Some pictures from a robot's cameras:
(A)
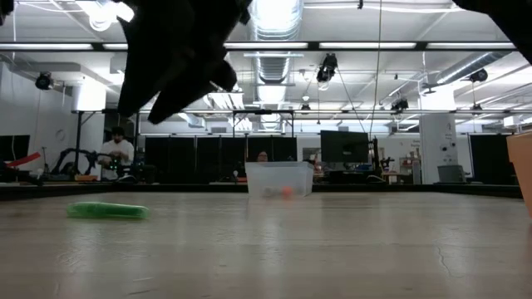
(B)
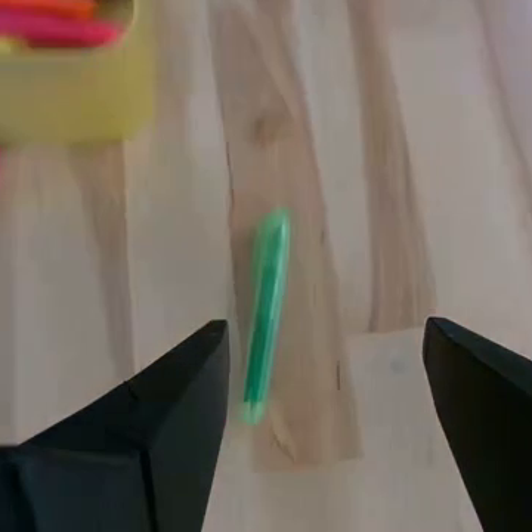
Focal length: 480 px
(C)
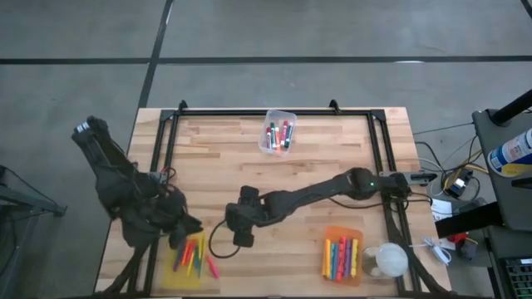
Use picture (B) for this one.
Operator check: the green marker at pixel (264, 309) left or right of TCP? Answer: left
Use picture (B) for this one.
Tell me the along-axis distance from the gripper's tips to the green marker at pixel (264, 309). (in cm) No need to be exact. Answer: 9 cm
